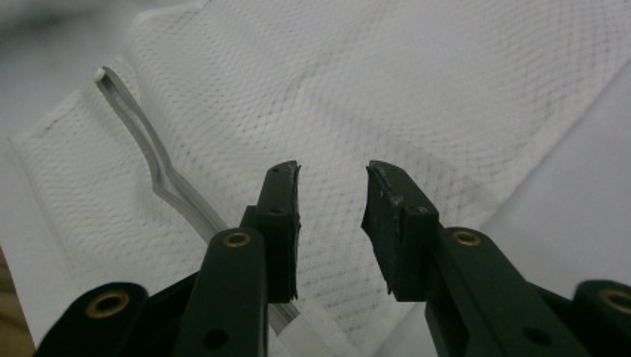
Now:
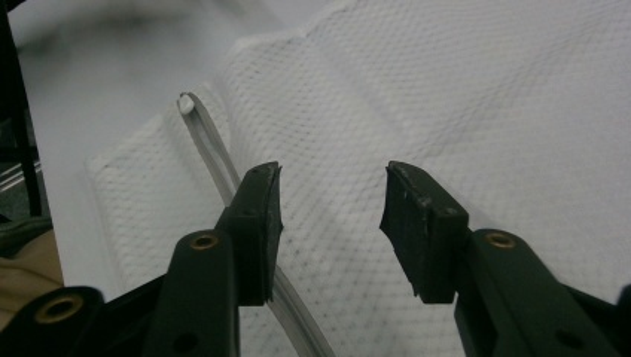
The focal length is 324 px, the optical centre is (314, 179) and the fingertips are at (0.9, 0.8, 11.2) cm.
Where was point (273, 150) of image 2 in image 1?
[187, 110]
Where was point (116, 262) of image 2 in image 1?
[50, 221]
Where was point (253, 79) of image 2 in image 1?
[160, 47]
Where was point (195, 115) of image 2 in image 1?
[109, 83]
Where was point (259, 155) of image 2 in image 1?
[174, 114]
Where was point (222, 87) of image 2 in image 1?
[131, 56]
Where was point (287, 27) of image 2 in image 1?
[189, 3]
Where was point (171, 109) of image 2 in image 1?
[88, 83]
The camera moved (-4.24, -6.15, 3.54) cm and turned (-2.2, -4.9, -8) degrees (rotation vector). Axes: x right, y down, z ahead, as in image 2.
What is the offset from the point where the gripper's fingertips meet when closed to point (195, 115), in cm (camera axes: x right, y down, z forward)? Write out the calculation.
In image 1: (109, 83)
Lens distortion: small
Corrected for the turn = (109, 83) rotated by (2.2, 4.9, 8) degrees = (159, 49)
Parallax in y = 49 - 115 = -66 px
Pixels from centre = 49 - 179 = -130 px
Depth = (focal length * move down - pixels from centre * move ahead) / parallax = (324 * (-6.15) - (-130) * 3.54) / (-66) = (-1992.6 - (-460.2)) / (-66) = -1532.4 / (-66) = 23.2 cm
Right of the camera = (x - centre x) * depth / focal length = (195 - 314) * 23.2 / 324 = -8.5 cm
Down from the camera = (y - centre y) * depth / focal length = (115 - 179) * 23.2 / 324 = -4.6 cm
From the fingertips = (right, down, depth) - fingertips = (-8.5, -4.6, 23.2) - (0.9, 0.8, 11.2) = (-9.4, -5.4, 12.0) cm
Would closing now pinch that exact spot? no
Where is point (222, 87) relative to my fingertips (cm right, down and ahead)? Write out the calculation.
In image 1: (131, 56)
Lens distortion: small
Corrected for the turn = (131, 56) rotated by (2.2, 4.9, 8) degrees = (182, 25)
Parallax in y = 25 - 87 = -62 px
Pixels from centre = 25 - 179 = -154 px
Depth = (focal length * move down - pixels from centre * move ahead) / parallax = (324 * (-6.15) - (-154) * 3.54) / (-62) = (-1992.6 - (-545.16)) / (-62) = -1447.44 / (-62) = 23.3 cm
Right of the camera = (x - centre x) * depth / focal length = (222 - 314) * 23.3 / 324 = -6.6 cm
Down from the camera = (y - centre y) * depth / focal length = (87 - 179) * 23.3 / 324 = -6.6 cm
From the fingertips = (right, down, depth) - fingertips = (-6.6, -6.6, 23.3) - (0.9, 0.8, 11.2) = (-7.5, -7.4, 12.1) cm
Would closing now pinch that exact spot? no
